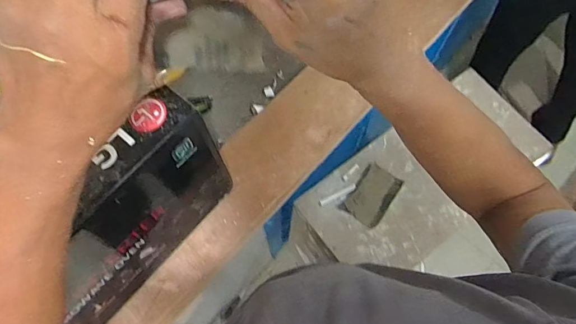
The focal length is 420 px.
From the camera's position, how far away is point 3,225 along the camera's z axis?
26.9 centimetres

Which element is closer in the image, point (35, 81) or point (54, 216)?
point (35, 81)

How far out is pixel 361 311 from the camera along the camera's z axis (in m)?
0.35

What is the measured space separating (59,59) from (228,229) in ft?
1.95

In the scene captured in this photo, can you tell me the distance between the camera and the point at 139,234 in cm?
62.6

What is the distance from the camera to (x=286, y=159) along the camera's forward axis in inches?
32.52

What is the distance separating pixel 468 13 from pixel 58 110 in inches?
59.32

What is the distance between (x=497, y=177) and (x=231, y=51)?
10.63 inches

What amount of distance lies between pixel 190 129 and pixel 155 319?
1.241ft

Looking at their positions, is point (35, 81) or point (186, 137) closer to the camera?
point (35, 81)

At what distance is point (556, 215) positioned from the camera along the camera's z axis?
350mm

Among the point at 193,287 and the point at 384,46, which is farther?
the point at 193,287

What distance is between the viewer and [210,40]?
15.00 inches

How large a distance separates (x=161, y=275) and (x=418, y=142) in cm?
55.5

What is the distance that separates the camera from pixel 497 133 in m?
0.39

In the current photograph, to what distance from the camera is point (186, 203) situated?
0.68 metres

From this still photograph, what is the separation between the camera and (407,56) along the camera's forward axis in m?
0.31

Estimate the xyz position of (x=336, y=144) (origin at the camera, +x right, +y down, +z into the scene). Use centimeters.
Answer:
(9.7, -3.5, 83.8)

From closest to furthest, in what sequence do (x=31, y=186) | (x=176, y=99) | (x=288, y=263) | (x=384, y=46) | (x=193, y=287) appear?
(x=31, y=186) → (x=384, y=46) → (x=176, y=99) → (x=193, y=287) → (x=288, y=263)

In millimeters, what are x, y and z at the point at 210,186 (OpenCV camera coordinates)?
(-130, 41, 708)

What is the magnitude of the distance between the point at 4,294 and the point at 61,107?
143mm

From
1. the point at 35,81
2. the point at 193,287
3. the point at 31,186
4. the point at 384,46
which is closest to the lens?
the point at 35,81

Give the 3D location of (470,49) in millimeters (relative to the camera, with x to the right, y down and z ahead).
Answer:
(698, -432, 1609)
